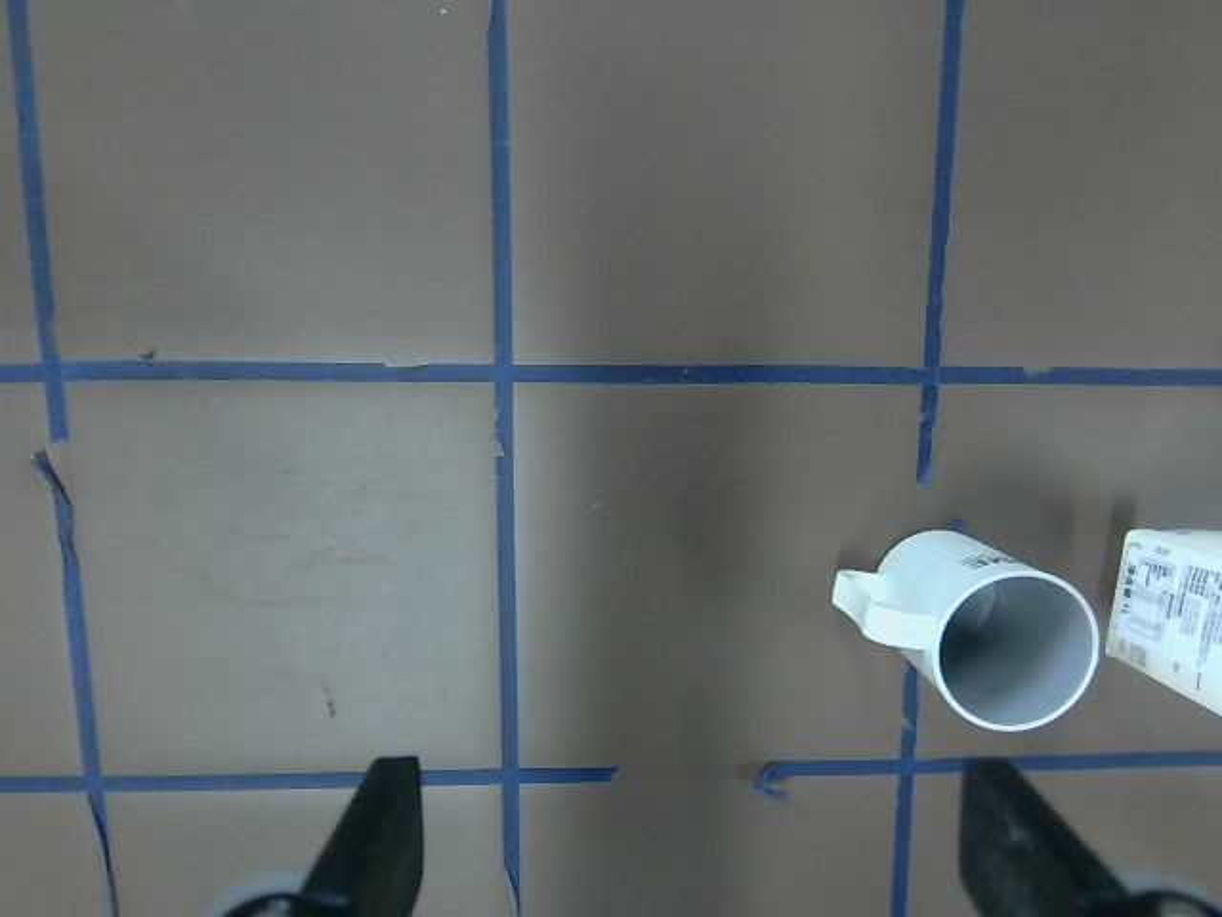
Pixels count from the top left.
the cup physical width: 72 mm
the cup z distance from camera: 511 mm
